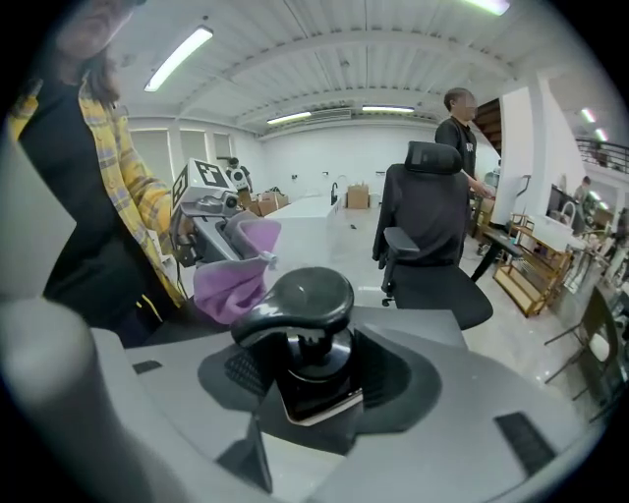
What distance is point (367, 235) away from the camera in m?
2.481

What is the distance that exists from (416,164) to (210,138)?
4.721 m

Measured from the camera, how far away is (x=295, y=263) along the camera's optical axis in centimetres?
178.6

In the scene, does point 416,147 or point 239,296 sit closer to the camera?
point 239,296

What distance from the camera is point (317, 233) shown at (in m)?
1.517

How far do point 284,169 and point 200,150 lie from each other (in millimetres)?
2832

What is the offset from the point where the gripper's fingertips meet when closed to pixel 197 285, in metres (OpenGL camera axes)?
(-0.129, 0.015, -0.032)

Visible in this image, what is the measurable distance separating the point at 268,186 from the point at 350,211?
11.005ft

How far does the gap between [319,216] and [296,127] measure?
434.6 centimetres

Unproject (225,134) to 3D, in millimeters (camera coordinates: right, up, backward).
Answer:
(-2654, 3398, -3185)

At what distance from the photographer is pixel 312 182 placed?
486.9 cm

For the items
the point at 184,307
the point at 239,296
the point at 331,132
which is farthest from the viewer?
the point at 331,132

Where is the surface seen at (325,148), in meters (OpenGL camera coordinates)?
(0.254, 3.338, -4.225)

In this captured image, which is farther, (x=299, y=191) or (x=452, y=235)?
(x=299, y=191)

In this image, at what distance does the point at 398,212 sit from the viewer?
0.741m

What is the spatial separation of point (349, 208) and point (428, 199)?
3.917m

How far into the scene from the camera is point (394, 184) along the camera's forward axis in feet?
2.363

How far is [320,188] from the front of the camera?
489.6 cm

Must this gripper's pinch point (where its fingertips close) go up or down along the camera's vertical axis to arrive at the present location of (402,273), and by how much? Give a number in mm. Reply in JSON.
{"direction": "down", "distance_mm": 65}

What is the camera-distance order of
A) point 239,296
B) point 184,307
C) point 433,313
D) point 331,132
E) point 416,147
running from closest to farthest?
point 239,296
point 433,313
point 184,307
point 416,147
point 331,132

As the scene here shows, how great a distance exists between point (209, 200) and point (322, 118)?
4924mm

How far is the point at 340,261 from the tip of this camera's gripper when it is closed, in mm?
1708

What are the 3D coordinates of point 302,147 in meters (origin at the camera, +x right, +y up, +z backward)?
(-0.527, 3.508, -4.377)

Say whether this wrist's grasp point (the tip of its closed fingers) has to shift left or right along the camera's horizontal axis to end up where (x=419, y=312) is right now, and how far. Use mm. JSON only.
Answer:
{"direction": "right", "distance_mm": 158}

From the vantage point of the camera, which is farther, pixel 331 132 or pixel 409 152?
pixel 331 132

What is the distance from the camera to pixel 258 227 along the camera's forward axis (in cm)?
17.8

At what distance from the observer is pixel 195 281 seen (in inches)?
5.46
